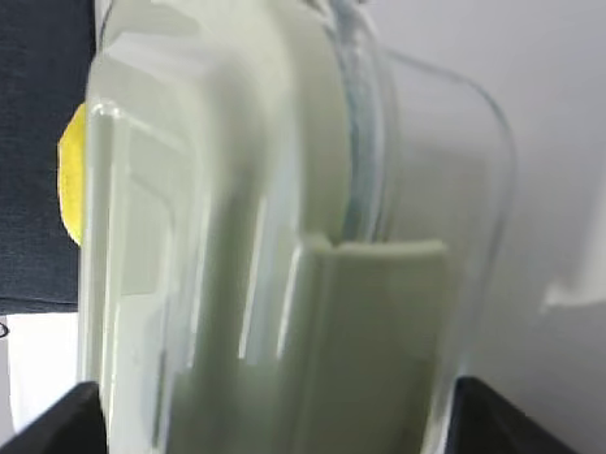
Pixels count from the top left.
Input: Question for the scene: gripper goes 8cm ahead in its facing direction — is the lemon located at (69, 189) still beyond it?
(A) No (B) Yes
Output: (B) Yes
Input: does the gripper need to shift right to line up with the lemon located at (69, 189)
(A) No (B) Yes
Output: (A) No
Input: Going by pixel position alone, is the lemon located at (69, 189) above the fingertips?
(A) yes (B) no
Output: (A) yes
